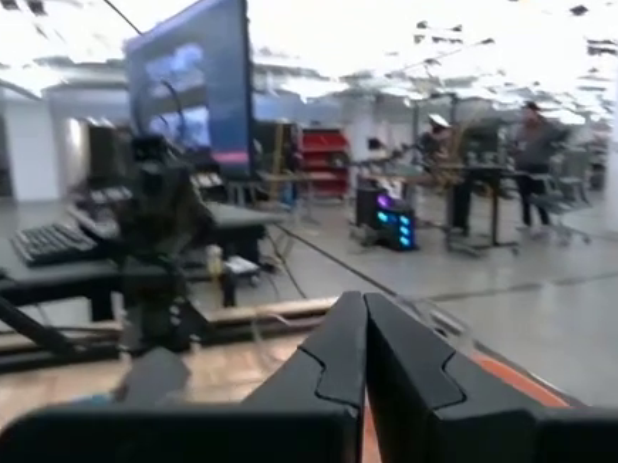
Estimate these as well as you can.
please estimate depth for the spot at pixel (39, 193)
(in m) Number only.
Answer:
5.40
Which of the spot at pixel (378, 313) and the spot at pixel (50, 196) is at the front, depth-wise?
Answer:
spot at pixel (378, 313)
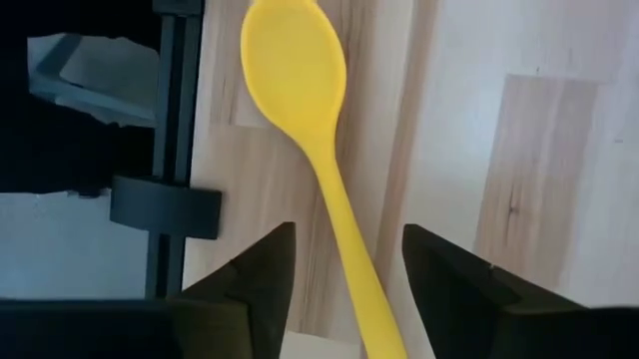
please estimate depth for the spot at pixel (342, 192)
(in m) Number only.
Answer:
0.14
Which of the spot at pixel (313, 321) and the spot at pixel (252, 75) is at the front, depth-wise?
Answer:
spot at pixel (252, 75)
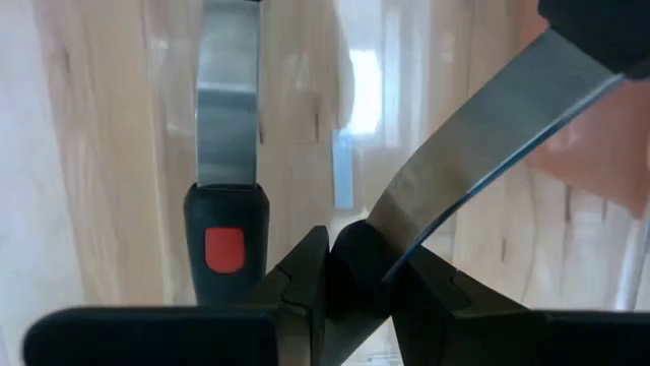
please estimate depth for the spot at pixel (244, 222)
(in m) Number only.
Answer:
0.09
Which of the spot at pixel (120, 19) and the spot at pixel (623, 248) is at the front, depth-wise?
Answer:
spot at pixel (120, 19)
